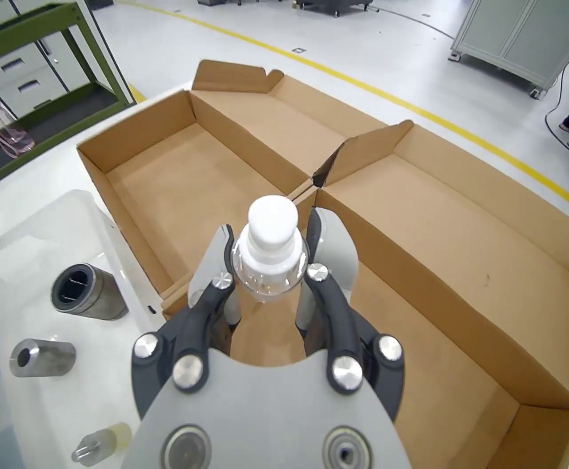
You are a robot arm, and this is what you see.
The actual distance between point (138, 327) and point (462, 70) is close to 277.2 cm.
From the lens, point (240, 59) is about 198.2 cm away.
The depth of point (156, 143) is 41.0 cm.
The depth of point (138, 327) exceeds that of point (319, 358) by 9.9 cm.
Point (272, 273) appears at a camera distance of 9.4 cm.
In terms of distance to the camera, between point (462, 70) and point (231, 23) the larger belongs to point (231, 23).
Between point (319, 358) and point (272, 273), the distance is 4.0 cm.
